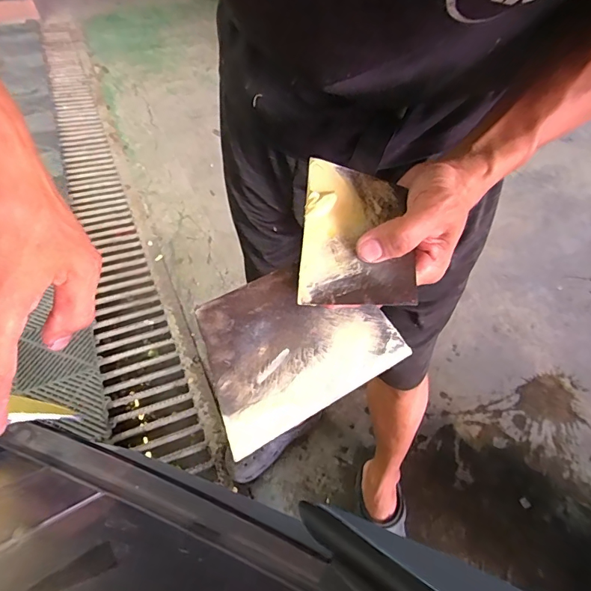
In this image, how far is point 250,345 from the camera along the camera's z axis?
286 millimetres

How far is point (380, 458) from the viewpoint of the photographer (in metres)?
0.830

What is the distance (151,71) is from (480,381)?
8.057 ft

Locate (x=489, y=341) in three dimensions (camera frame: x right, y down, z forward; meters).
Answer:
(0.584, 0.138, 1.289)

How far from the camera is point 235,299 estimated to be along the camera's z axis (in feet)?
0.955

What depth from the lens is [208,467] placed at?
3.305 ft

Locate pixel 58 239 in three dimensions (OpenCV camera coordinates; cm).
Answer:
(-13.8, -3.2, 24.9)

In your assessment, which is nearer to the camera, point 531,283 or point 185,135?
point 531,283

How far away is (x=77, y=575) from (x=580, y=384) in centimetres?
134.2

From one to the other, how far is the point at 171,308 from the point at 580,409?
120.9 centimetres

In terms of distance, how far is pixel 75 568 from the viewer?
251 mm

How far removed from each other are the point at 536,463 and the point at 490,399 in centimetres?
18.3

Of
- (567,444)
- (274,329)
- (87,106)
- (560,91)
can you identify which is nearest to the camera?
(274,329)

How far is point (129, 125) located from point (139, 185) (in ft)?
1.918

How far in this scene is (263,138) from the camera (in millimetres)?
515

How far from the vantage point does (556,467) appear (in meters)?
1.041

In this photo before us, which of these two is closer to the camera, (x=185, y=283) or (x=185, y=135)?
(x=185, y=283)

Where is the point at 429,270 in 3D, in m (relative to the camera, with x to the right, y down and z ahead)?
(0.098, -0.018, 0.315)

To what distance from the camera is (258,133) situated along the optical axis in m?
0.515

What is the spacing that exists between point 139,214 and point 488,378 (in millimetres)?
1338

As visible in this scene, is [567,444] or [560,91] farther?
[567,444]

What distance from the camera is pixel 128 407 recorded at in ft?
3.718

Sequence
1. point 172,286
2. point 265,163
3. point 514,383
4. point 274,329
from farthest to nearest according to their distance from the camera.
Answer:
point 172,286
point 514,383
point 265,163
point 274,329
